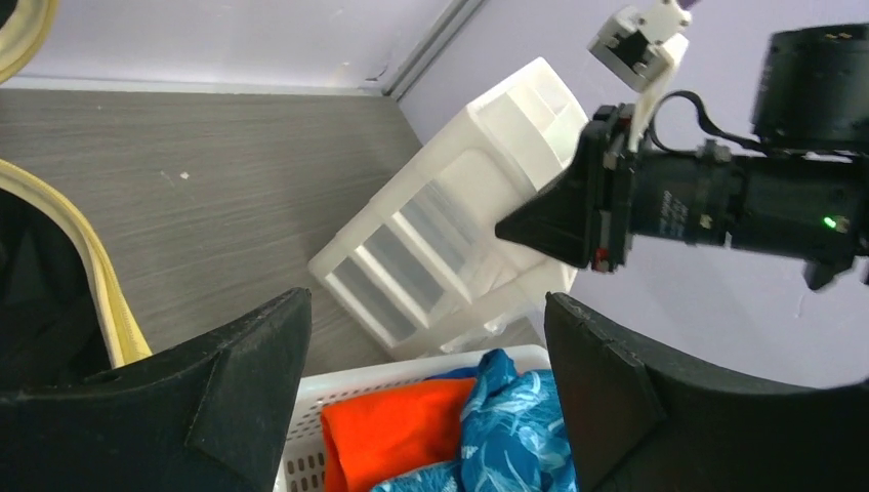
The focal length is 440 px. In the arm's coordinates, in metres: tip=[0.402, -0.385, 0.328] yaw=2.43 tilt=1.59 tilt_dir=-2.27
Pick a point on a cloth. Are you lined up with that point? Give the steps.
Cloth: pixel (514, 456)
Where the gripper would land, going straight down: (188, 482)
Error right in the picture ≈ 0.218 m
Error up in the picture ≈ 0.028 m
Picture right, in the arm's axes = (cos(yaw), sin(yaw)) = (cos(2.43), sin(2.43)) = (-0.757, 0.653)
Picture up, in the arm's axes = (-sin(yaw), cos(yaw)) = (-0.653, -0.757)
Move = error right · picture right + error up · picture up = 0.218 · (-0.757, 0.653) + 0.028 · (-0.653, -0.757) = (-0.183, 0.121) m
Goal = tip + move = (0.402, -0.385) + (-0.183, 0.121) = (0.219, -0.264) m
Distance to move = √((-0.183)² + 0.121²) = 0.219 m
Lined up (within 0.02 m)? 0.219 ≥ 0.02, so no
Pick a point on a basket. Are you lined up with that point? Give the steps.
Basket: pixel (327, 388)
Where the gripper would land, going straight down: (188, 482)
Error right in the picture ≈ 0.053 m
Error up in the picture ≈ 0.051 m
Picture right, in the arm's axes = (cos(yaw), sin(yaw)) = (cos(2.43), sin(2.43)) = (-0.757, 0.653)
Picture up, in the arm's axes = (-sin(yaw), cos(yaw)) = (-0.653, -0.757)
Move = error right · picture right + error up · picture up = 0.053 · (-0.757, 0.653) + 0.051 · (-0.653, -0.757) = (-0.073, -0.004) m
Goal = tip + move = (0.402, -0.385) + (-0.073, -0.004) = (0.329, -0.389) m
Distance to move = √((-0.073)² + (-0.004)²) = 0.073 m
Lined up (within 0.02 m)? 0.073 ≥ 0.02, so no
